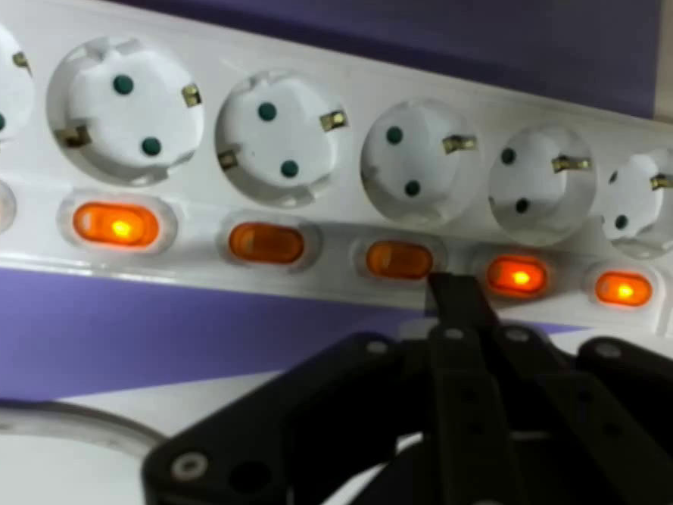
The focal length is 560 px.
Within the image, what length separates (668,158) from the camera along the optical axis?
0.191 m

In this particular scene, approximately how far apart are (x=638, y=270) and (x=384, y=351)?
0.402ft

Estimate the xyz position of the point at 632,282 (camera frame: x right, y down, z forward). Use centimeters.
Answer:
(10.4, 1.1, 19.3)

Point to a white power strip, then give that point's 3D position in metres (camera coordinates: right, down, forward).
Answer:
[353, 194], at (0.005, -0.018, 0.167)

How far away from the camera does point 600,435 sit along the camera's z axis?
0.086 metres

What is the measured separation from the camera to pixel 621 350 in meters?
0.117

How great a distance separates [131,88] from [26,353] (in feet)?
0.324

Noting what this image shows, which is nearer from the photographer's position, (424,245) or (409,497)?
(409,497)

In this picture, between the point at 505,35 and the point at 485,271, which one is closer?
the point at 485,271

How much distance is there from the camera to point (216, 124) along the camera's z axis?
15.6 centimetres

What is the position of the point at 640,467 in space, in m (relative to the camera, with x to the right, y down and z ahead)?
(0.043, 0.030, 0.077)

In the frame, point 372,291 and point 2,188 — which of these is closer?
point 2,188

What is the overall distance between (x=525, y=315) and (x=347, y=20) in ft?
0.391

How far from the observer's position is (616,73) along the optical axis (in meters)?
0.218

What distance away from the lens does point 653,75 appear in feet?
0.726

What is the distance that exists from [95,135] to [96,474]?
0.400 ft

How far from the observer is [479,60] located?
0.672 feet

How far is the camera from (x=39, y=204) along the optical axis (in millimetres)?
152
